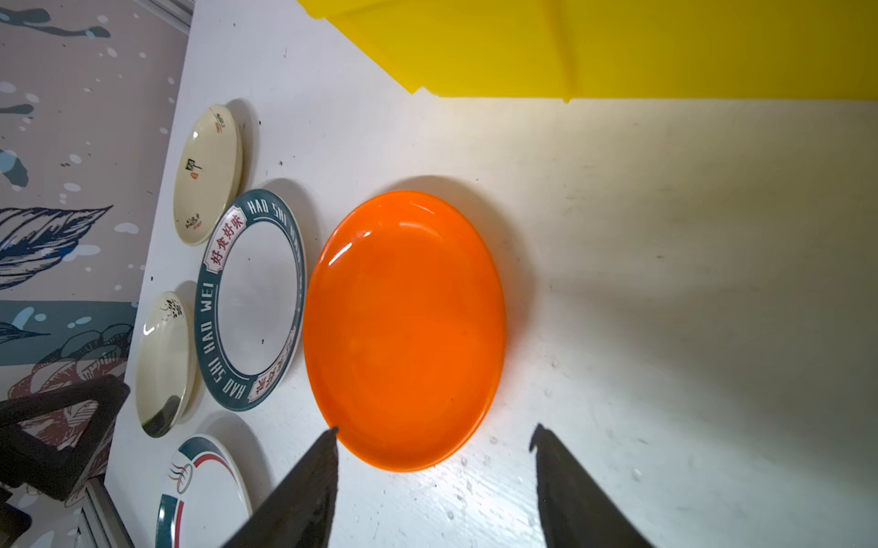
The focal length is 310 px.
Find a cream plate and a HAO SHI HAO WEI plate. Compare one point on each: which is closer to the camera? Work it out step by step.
Cream plate: at (208, 170), depth ≈ 37.7 cm
HAO SHI HAO WEI plate: at (251, 276), depth ≈ 29.6 cm
Depths: 29.6 < 37.7
Answer: HAO SHI HAO WEI plate
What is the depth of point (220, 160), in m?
0.36
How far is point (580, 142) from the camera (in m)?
0.15
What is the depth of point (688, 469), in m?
0.12
